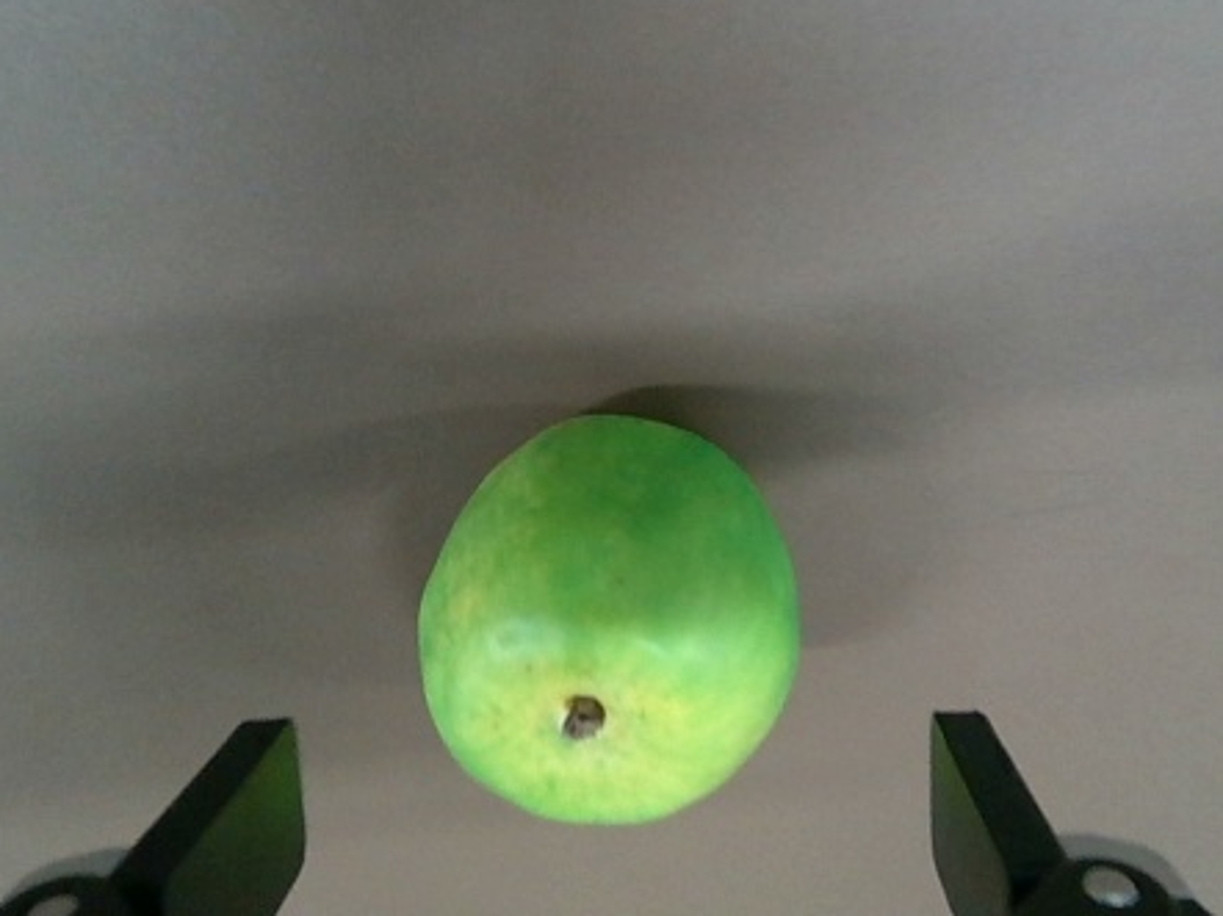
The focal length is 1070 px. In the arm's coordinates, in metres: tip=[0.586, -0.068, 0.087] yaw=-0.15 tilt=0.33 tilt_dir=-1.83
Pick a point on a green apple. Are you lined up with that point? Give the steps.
Green apple: at (610, 601)
Spot straight below the gripper: (635, 563)
Error right in the picture ≈ -0.004 m
Error up in the picture ≈ -0.005 m
Picture right, in the arm's axes = (cos(yaw), sin(yaw)) = (cos(-0.15), sin(-0.15)) = (0.989, -0.149)
Picture up, in the arm's axes = (-sin(yaw), cos(yaw)) = (0.149, 0.989)
Move = error right × picture right + error up × picture up = -0.004 × (0.989, -0.149) + (-0.005) × (0.149, 0.989) = (-0.005, -0.004) m
New position = tip + move = (0.586, -0.068) + (-0.005, -0.004) = (0.581, -0.072) m
Distance to move = √((-0.005)² + (-0.004)²) = 0.006 m
Lined up (within 0.02 m)? 0.006 < 0.02, so yes
